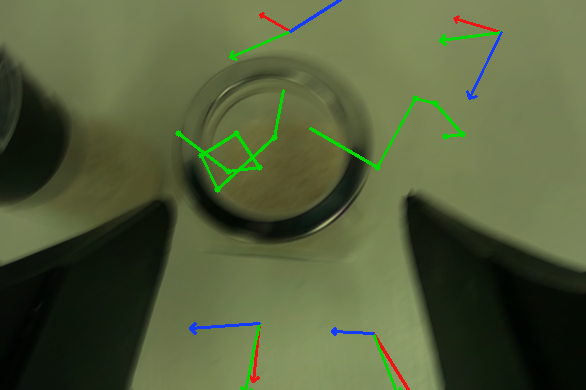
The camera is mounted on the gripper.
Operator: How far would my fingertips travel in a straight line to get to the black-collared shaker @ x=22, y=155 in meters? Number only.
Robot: 0.088
